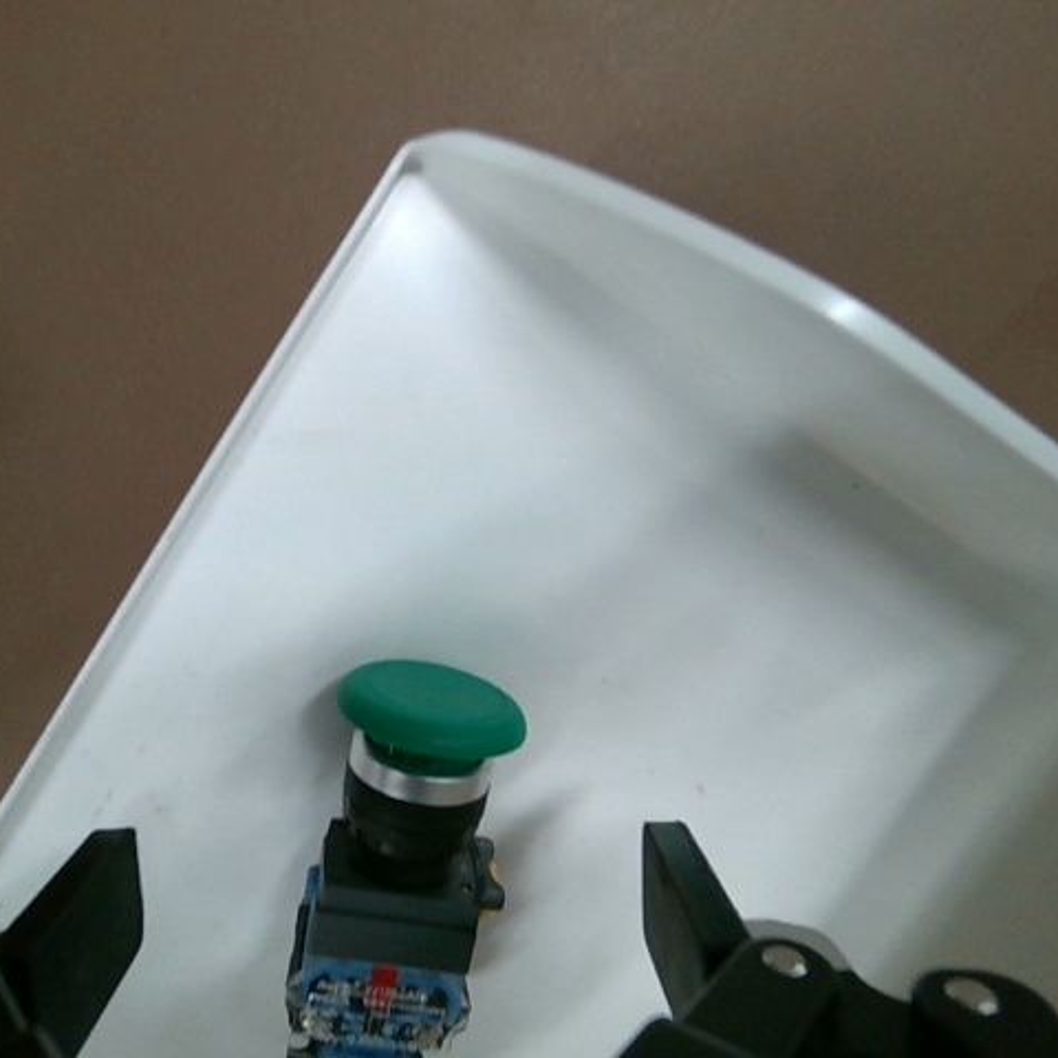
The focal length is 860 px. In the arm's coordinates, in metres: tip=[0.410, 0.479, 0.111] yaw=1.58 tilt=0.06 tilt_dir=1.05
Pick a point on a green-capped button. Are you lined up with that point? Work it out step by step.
Green-capped button: pixel (426, 776)
Where the gripper would land: (392, 835)
Error right in the picture: about 0.006 m
Error up in the picture: about 0.013 m
Picture right, in the arm's axes = (cos(yaw), sin(yaw)) = (cos(1.58), sin(1.58)) = (-0.009, 1.000)
Picture up, in the arm's axes = (-sin(yaw), cos(yaw)) = (-1.000, -0.009)
Move = error right * picture right + error up * picture up = 0.006 * (-0.009, 1.000) + 0.013 * (-1.000, -0.009) = (-0.013, 0.006) m
New position = tip + move = (0.410, 0.479) + (-0.013, 0.006) = (0.397, 0.485) m
Length of the move = sqrt((-0.013)^2 + 0.006^2) = 0.014 m
Lined up (within 0.02 m)? 0.014 < 0.02, so yes
